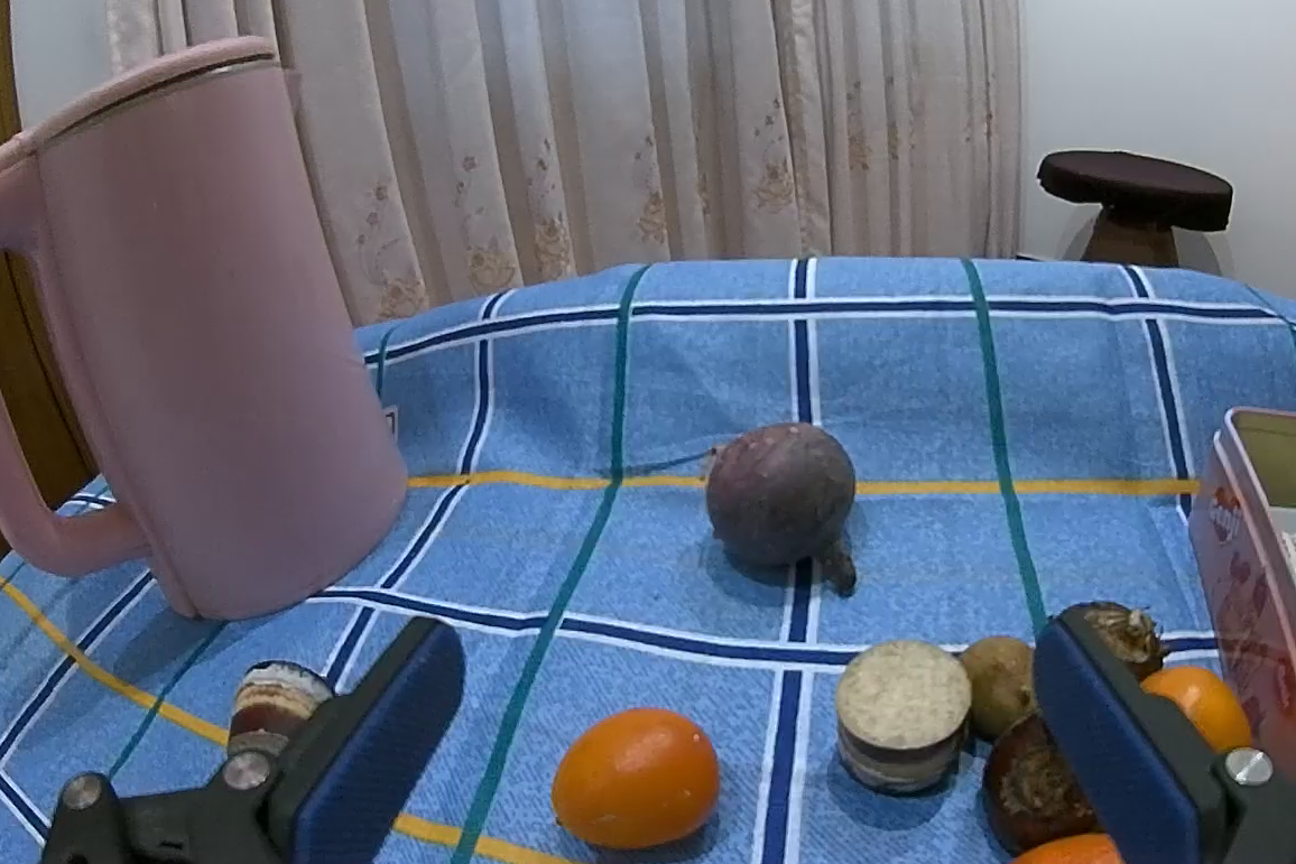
Listing them left to right as the camera sees them, which should I name first, the purple passion fruit at [780, 493] or the pink jug?
Answer:
The pink jug
Suppose the image were accidentally flipped horizontally. Would the pink jug then show up to the left or right of the purple passion fruit at [780, 493]?
Answer:
Right
If each object's y is its pixel distance from the top edge of the image, which is nearer zero, the purple passion fruit at [780, 493] or the small orange fruit at [635, 779]?
Answer:
The purple passion fruit
If you index the photo as a matrix with rows counted from the top, does the pink jug sit in a later row than the small orange fruit at [635, 779]?
Answer:
No
Which would a tape measure from the camera show a bigger reading for, the purple passion fruit at [780, 493] or the small orange fruit at [635, 779]?
Answer:
The purple passion fruit
